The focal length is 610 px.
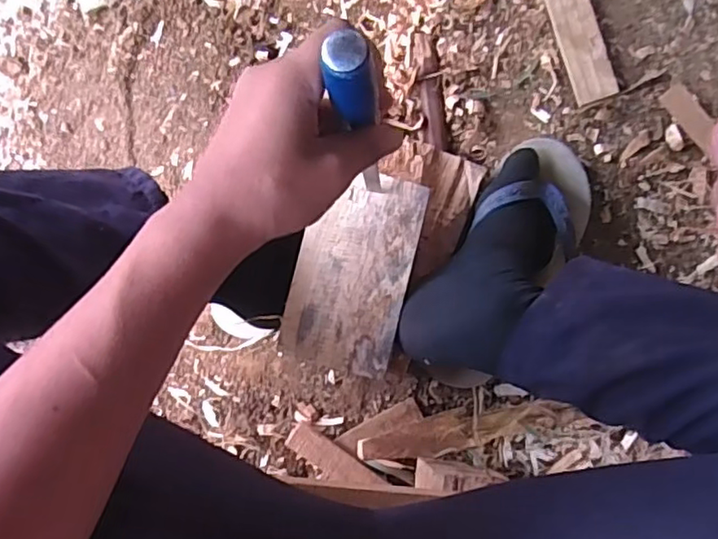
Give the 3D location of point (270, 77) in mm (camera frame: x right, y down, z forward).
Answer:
(-41, -89, 286)

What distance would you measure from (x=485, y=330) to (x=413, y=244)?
90 mm

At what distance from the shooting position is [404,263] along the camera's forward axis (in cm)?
49.1

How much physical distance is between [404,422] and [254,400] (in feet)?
0.484

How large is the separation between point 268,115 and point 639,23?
0.483 metres

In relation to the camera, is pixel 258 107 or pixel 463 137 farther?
pixel 463 137

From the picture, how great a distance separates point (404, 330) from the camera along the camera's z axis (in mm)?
486

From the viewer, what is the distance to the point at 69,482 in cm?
23.5

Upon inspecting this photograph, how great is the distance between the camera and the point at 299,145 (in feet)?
0.948

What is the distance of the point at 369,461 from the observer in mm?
576

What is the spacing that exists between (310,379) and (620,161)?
1.206 feet

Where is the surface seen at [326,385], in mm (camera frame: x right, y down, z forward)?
(-32, 113, 596)

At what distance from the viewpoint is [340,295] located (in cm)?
49.5

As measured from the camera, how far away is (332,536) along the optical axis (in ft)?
1.038

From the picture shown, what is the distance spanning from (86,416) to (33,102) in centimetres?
58.0

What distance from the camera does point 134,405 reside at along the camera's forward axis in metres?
0.266

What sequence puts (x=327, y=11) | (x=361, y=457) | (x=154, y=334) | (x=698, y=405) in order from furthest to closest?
(x=327, y=11), (x=361, y=457), (x=698, y=405), (x=154, y=334)

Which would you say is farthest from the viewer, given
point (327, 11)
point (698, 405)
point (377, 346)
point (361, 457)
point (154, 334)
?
point (327, 11)

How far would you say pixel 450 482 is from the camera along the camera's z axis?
46.1 centimetres

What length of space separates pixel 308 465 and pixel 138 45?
468 millimetres

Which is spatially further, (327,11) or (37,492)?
(327,11)

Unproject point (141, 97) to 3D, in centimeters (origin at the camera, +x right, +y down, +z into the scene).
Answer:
(-23.3, -18.4, 65.7)

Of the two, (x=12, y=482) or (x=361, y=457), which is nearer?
(x=12, y=482)
